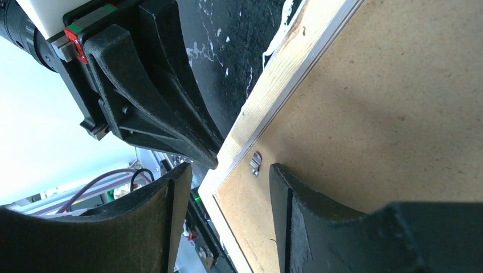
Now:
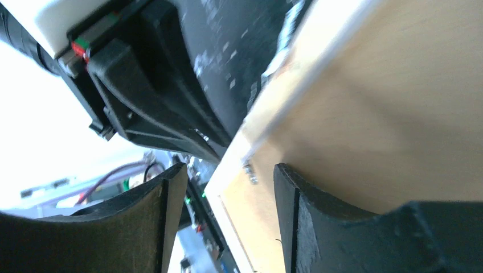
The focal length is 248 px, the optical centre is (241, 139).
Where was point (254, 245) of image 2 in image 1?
[253, 246]
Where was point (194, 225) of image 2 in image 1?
[186, 233]
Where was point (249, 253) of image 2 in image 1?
[247, 256]
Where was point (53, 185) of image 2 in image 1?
[29, 200]
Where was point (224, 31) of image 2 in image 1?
[215, 18]
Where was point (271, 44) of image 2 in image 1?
[268, 23]
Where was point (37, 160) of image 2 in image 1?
[13, 172]
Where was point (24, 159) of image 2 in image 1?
out of view
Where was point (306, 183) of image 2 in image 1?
on the gripper
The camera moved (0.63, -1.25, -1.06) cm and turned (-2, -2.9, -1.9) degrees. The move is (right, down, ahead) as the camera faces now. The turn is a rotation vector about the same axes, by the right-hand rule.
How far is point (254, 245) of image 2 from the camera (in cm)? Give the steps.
In image 1: (253, 246)
Lens distortion: small
Without the rotation = (253, 246) rotated by (2, 2.9, 1.9) degrees = (262, 237)
Shift in x = 262 - 254 = 8 px, too small to triangulate
Depth ≈ 22.9 cm
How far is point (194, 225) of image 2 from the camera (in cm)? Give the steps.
In image 1: (186, 233)
Lens distortion: small
Without the rotation = (186, 233) rotated by (2, 2.9, 1.9) degrees = (197, 221)
Shift in y = 221 - 225 = -4 px, too small to triangulate
Depth ≈ 44.5 cm
